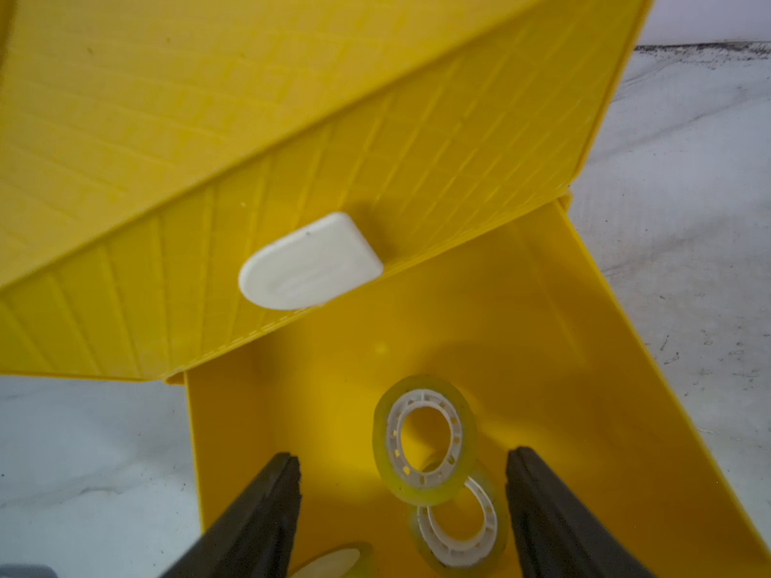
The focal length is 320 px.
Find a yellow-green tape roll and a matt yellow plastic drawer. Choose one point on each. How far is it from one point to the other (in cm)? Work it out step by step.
Yellow-green tape roll: pixel (423, 488), depth ≈ 13.9 cm
Matt yellow plastic drawer: pixel (153, 131), depth ≈ 8.2 cm
Gap in the image plane ≈ 13.8 cm
Depth gap = 13.9 - 8.2 = 5.7 cm
Distance = √(gap in the image plane² + depth gap²) = √(13.8² + 5.7²) = 14.9 cm
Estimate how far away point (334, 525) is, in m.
0.174
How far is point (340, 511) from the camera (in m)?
0.175
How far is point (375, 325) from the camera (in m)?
0.198
